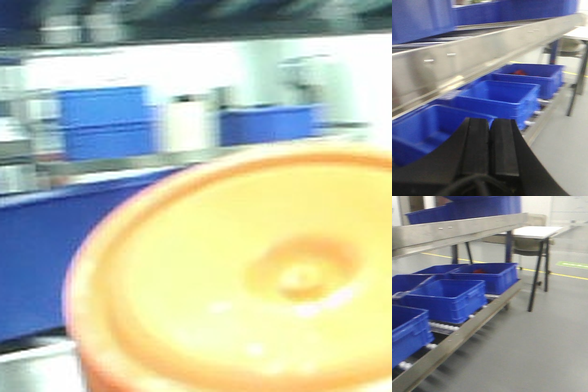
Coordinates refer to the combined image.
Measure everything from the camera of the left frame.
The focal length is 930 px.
**Question:** Could you tell me how far apart the spot at (294, 225) and the spot at (143, 210) really are?
**Answer:** about 1.6 centimetres

**Question:** Report the depth value at the spot at (147, 287).
**Answer:** about 8.9 centimetres

**Question:** Give the depth of the spot at (294, 225) relative to the camera.
**Answer:** about 9.3 centimetres

**Question:** Quick one: the spot at (181, 215) nearer the lens than the spot at (304, 391)? Reply YES or NO.
**Answer:** NO

**Question:** I need to know: is the spot at (143, 210) over 20 centimetres from the camera? Reply YES or NO.
**Answer:** NO

**Question:** Calculate the distance from the spot at (304, 391) to the spot at (147, 287).
**Answer:** about 2.1 centimetres

